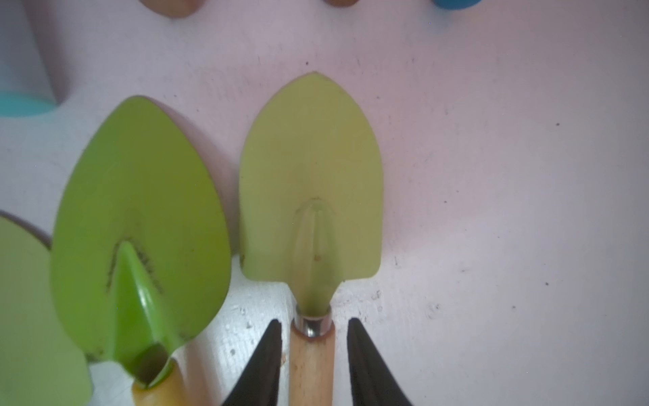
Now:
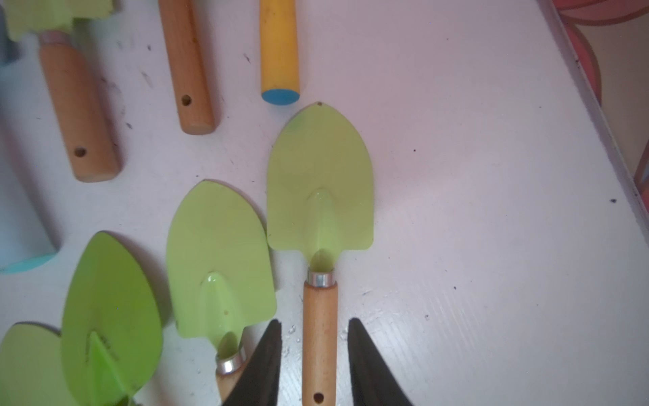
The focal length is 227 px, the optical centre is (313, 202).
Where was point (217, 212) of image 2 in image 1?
[324, 123]
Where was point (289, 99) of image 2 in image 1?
out of view
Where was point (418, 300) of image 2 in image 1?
[508, 286]
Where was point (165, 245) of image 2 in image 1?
[238, 147]
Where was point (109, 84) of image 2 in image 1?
out of view
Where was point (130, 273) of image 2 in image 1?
[191, 172]
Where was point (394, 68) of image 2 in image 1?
[567, 15]
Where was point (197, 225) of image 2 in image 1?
[294, 132]
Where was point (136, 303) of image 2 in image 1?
[198, 217]
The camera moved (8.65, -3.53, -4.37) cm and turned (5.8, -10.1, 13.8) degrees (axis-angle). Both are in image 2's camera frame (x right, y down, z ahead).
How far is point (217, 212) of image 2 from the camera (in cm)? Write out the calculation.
Same point in image 1: (324, 123)
Lens distortion: small
Corrected for the turn = (324, 123) rotated by (-5.8, 10.1, -13.8) degrees = (347, 142)
Shift in x = 347 - 217 = 130 px
Pixels from centre = 347 - 313 = 34 px
Depth = (focal length * move right - pixels from centre * move ahead) / shift = (227 * 8.65 - 34 * (-4.37)) / 130 = (1963.55 - (-148.58)) / 130 = 2112.13 / 130 = 16.2 cm
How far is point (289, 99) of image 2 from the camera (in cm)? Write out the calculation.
Same point in image 1: out of view, so can't triangulate
Estimated depth: about 15.3 cm
